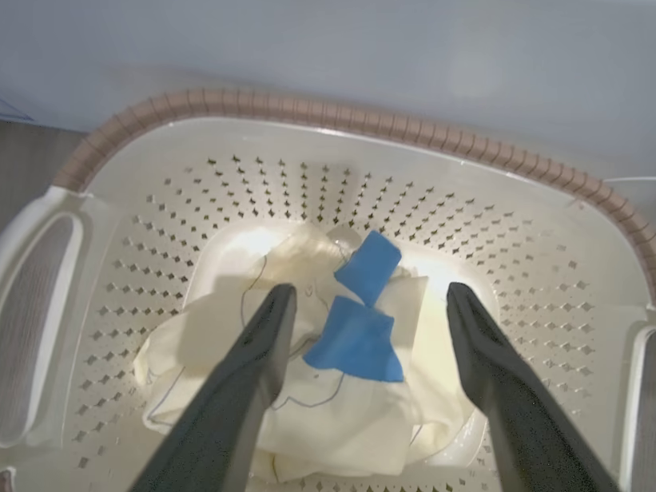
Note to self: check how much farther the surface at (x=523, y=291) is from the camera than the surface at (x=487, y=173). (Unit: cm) 5 centimetres
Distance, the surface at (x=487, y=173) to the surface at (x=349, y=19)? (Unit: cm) 10 centimetres
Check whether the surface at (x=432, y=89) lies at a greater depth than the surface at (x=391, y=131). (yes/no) no
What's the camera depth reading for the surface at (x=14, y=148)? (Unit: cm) 34 centimetres
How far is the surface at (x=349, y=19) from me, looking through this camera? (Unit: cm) 12 centimetres
